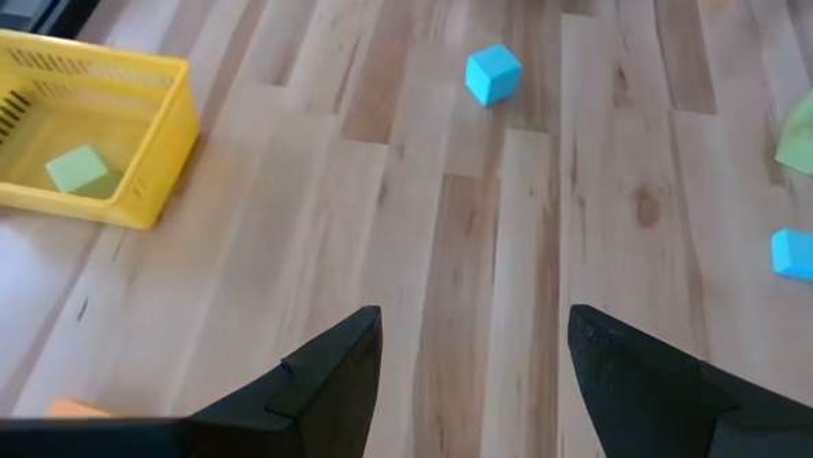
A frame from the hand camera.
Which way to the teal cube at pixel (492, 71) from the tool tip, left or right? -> right
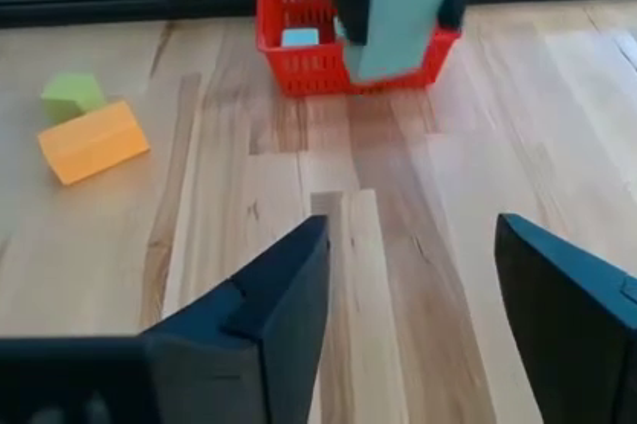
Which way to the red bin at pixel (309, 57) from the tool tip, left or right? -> left
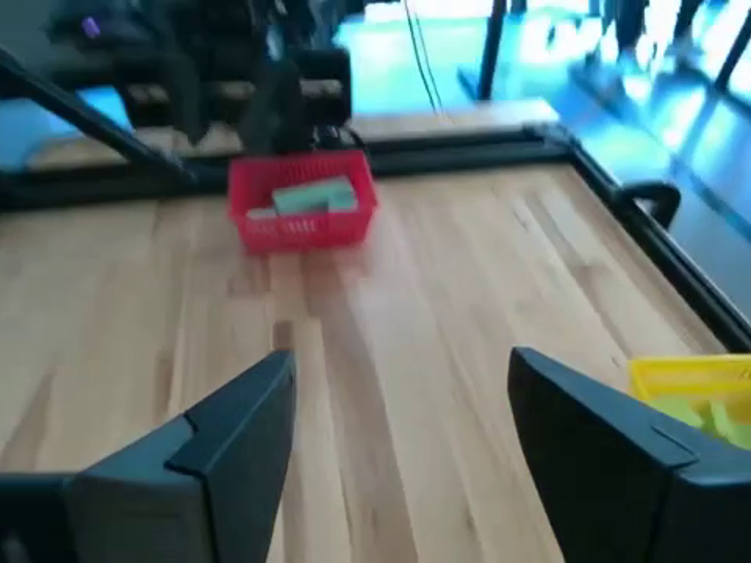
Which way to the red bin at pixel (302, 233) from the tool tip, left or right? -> left
